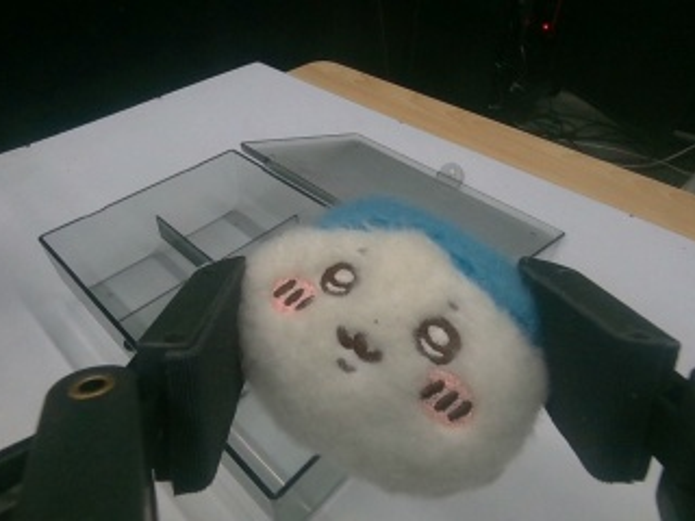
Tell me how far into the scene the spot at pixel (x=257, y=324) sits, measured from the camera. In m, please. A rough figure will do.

~0.08 m.

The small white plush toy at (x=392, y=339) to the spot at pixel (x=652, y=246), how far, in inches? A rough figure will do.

~12 in.

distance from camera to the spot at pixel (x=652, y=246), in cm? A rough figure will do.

~32 cm.

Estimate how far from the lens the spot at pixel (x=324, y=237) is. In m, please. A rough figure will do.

~0.08 m.

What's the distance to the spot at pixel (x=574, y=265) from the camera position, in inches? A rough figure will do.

~12 in.

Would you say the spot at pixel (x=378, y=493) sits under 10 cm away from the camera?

No.

